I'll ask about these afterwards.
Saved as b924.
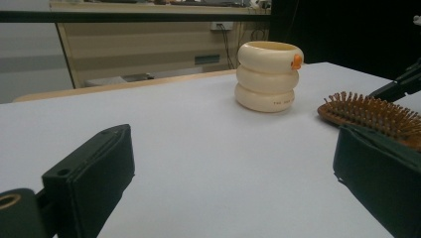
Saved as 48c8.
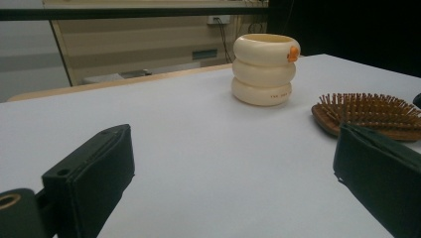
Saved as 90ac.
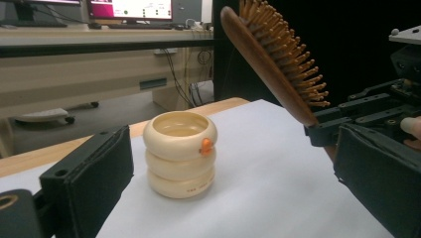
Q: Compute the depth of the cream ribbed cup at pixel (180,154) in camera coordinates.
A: Close to 26.6 cm.
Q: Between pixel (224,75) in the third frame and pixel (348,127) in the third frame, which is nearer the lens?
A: Pixel (348,127) in the third frame.
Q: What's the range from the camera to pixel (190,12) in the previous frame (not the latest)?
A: The depth is 113.3 cm.
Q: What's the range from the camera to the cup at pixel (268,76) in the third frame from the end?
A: Depth: 32.2 cm.
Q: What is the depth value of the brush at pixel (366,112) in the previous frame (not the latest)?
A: Around 27.9 cm.
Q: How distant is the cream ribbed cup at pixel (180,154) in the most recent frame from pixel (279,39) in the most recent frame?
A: Straight line: 16.9 cm.
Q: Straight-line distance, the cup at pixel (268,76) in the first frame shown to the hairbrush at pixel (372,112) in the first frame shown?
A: ~15.0 cm
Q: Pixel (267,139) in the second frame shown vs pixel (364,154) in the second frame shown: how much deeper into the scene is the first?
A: By about 19.8 cm.
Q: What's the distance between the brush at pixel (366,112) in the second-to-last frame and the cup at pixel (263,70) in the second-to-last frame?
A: ~14.7 cm
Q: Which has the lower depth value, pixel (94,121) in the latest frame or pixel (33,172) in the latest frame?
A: Pixel (33,172) in the latest frame is nearer.
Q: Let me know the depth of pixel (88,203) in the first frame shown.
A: I'd say 6.2 cm.
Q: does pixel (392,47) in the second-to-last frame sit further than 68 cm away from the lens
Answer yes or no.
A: yes
